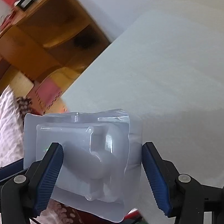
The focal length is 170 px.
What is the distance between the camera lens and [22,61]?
166.0 cm

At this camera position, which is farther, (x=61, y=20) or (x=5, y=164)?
(x=61, y=20)

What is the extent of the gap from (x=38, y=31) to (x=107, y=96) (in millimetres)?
1356

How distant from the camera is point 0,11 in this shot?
1.450m

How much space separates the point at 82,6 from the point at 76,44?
1.870ft

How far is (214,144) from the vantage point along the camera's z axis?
0.558 feet

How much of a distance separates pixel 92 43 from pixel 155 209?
1614 millimetres

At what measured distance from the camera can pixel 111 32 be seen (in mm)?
1085

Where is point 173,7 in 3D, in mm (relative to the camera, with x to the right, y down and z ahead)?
(134, -216, 289)

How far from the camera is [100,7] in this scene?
798 millimetres

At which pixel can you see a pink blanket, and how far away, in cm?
(0, 126), 93.4 cm

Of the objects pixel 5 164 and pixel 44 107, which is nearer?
pixel 5 164

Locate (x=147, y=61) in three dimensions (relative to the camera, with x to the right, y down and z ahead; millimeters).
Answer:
(60, -83, 270)

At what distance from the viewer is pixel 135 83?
266 mm

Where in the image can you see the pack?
(86, 154)

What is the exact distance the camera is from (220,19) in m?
0.221

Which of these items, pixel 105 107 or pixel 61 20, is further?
pixel 61 20

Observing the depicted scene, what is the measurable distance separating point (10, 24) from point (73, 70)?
0.799m

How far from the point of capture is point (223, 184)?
146 mm
